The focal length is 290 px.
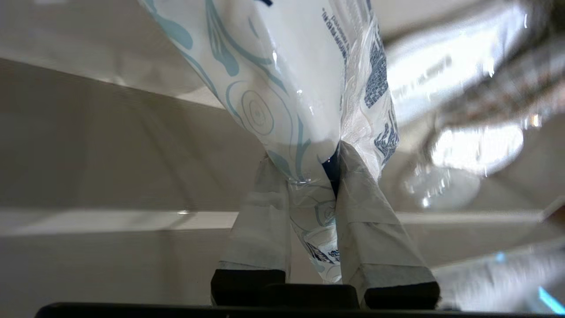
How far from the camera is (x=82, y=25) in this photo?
8.98 inches

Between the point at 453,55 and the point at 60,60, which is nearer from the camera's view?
the point at 60,60

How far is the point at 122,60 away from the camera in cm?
25.5

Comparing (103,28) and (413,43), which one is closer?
(103,28)

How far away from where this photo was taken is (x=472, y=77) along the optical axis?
0.42 meters

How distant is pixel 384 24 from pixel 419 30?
0.05m

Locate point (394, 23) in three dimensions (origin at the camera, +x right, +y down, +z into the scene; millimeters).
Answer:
(137, -172, 351)

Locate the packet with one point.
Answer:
[287, 79]

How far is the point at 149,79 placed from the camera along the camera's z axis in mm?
274

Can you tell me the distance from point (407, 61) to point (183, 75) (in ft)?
0.86

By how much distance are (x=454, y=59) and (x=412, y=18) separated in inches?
3.39

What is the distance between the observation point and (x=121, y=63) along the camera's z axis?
10.09 inches

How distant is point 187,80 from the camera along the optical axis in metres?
0.29

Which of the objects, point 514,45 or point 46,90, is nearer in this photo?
point 46,90

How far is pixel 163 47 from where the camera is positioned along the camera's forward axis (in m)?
0.26

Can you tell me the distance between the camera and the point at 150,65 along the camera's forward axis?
0.27 m

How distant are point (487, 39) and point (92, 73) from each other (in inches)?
19.04

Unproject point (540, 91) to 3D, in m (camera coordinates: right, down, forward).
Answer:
(0.368, -0.103, 0.410)
